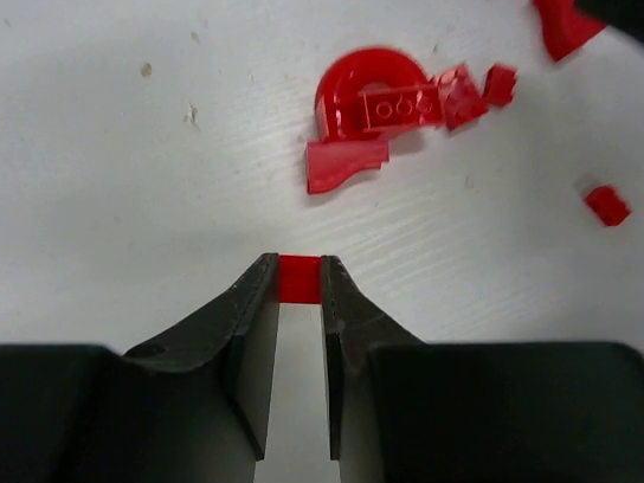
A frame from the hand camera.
With 12 o'clock as straight ahead, which is closer to the direction of the tiny red lego at 604,201 for a viewer in front of the camera looking back at it: 3 o'clock or 9 o'clock?
Answer:
9 o'clock
Suppose a fan blew on the tiny red lego at 604,201 from the side that faces the centre of the picture. Which way would it get pushed, left or right?
Answer:
right
